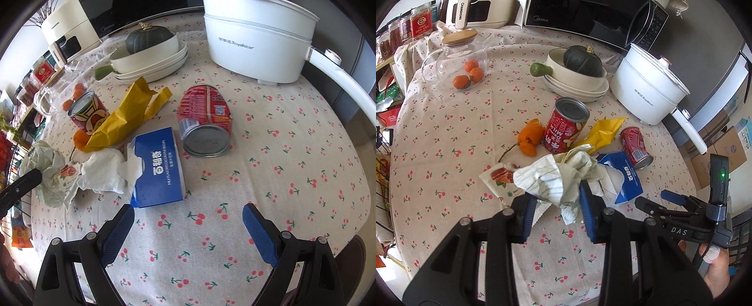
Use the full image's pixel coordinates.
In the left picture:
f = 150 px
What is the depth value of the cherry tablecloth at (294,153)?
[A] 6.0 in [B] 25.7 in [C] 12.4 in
[A] 6.0 in

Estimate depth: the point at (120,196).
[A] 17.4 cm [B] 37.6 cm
[A] 17.4 cm

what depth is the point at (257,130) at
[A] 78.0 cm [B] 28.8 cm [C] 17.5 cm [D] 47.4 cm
[C] 17.5 cm

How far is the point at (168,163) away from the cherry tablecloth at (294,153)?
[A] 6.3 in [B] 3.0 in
[A] 6.3 in

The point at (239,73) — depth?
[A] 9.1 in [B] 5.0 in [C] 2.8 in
[A] 9.1 in

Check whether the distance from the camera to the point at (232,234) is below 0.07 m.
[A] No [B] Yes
[A] No

